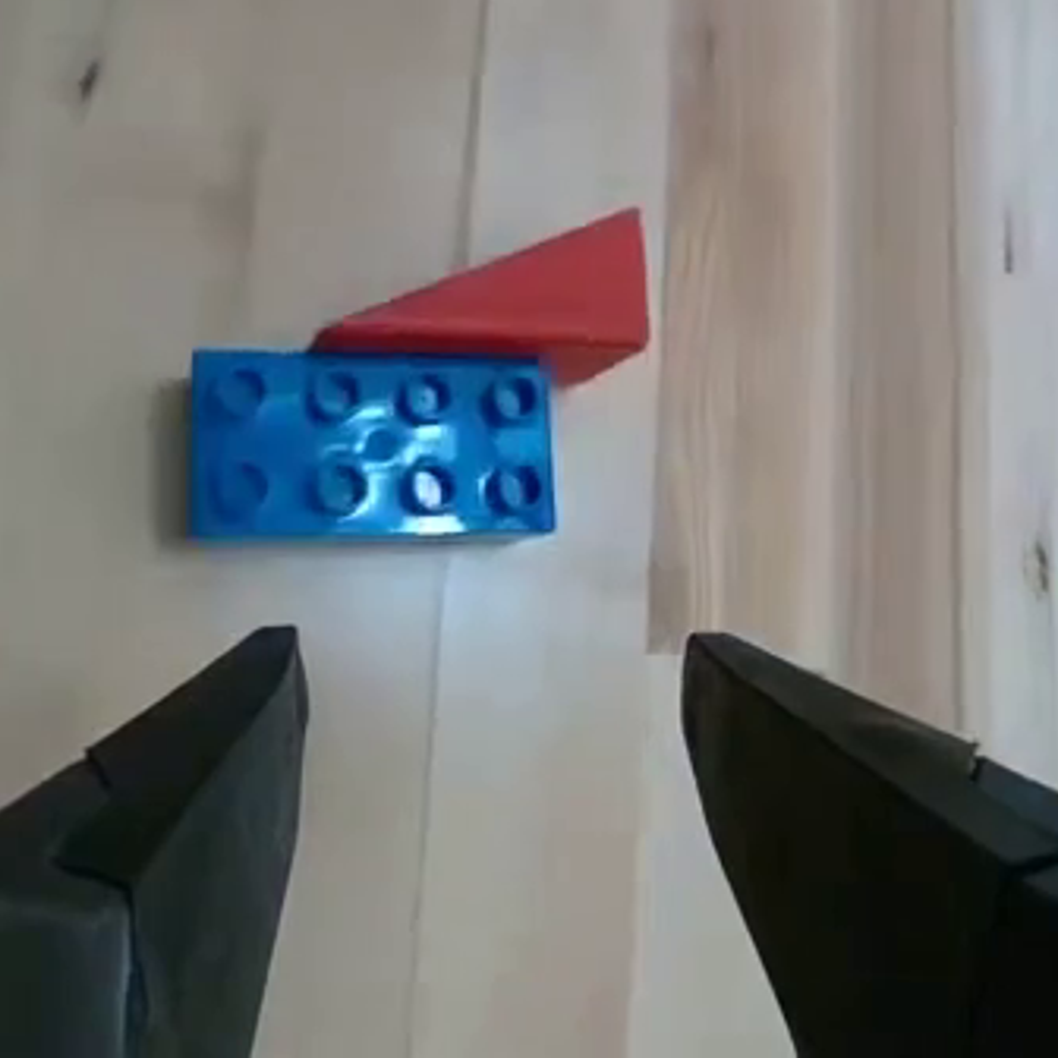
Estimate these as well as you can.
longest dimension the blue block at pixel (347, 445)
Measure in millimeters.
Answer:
64 millimeters
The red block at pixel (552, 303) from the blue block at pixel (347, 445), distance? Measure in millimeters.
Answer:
44 millimeters
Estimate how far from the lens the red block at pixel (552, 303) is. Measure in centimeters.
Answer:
18.2 centimeters
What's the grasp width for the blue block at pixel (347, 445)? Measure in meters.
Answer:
0.031 meters
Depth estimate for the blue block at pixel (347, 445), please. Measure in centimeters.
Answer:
17.9 centimeters
